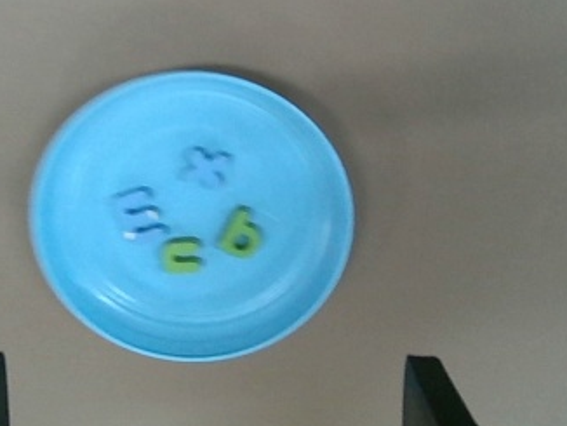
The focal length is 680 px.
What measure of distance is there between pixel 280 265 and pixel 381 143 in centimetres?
10.6

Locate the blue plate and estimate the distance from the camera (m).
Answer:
(87, 272), 0.448 m

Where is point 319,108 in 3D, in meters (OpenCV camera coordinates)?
(0.022, -0.066, 0.425)

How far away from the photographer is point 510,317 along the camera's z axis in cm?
50.4

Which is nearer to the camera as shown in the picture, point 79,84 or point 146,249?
point 79,84

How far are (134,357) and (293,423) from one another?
13.1 centimetres

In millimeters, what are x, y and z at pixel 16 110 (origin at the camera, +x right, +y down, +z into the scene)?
(-167, -64, 408)

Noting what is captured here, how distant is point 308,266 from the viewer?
0.457m

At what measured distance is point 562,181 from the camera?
463mm

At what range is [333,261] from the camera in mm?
445

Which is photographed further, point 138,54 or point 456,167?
point 456,167

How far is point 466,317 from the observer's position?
50.1cm

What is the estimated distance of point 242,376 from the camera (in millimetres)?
506

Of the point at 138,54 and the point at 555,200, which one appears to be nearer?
the point at 138,54

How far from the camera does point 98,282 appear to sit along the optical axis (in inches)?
17.80

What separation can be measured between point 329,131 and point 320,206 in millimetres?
49

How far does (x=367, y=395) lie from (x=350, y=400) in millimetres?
14

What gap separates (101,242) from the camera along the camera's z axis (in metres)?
0.444
